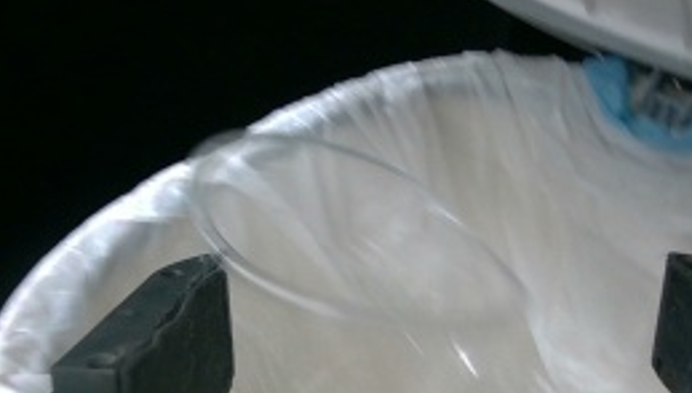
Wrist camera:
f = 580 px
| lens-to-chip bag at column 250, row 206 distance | not visible |
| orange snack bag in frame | no |
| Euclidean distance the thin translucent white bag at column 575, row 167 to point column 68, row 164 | 103.5 centimetres |
